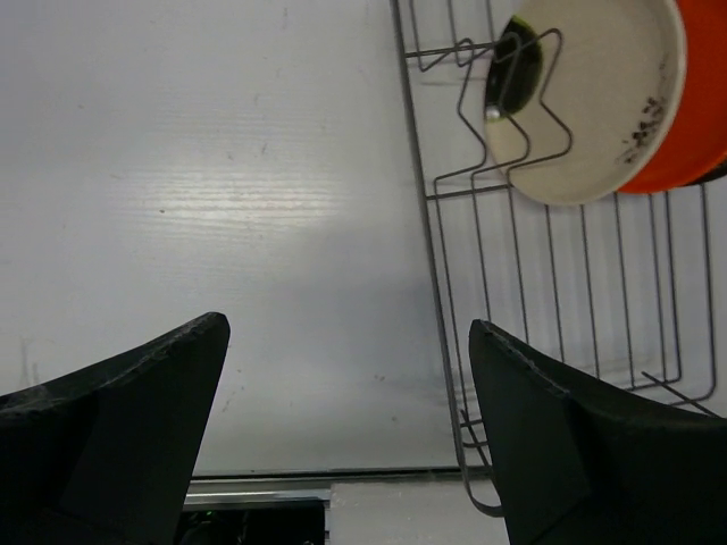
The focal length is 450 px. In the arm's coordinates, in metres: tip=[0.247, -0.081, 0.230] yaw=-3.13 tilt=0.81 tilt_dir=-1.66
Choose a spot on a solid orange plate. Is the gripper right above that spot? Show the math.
Solid orange plate: at (693, 148)
Spot straight below the gripper: (328, 276)
Gap right in the image: about 0.225 m
Gap up in the image: about 0.088 m
Image right, in the arm's axes = (cos(yaw), sin(yaw)) = (cos(-3.13), sin(-3.13)) = (-1.000, -0.012)
Image up, in the arm's axes = (-sin(yaw), cos(yaw)) = (0.012, -1.000)
Move = gap right * image right + gap up * image up = 0.225 * (-1.000, -0.012) + 0.088 * (0.012, -1.000) = (-0.224, -0.091) m
New position = tip + move = (0.247, -0.081) + (-0.224, -0.091) = (0.023, -0.172) m
Length of the move = sqrt((-0.224)^2 + (-0.091)^2) = 0.242 m
Lined up (within 0.02 m)? 0.242 >= 0.02, so no
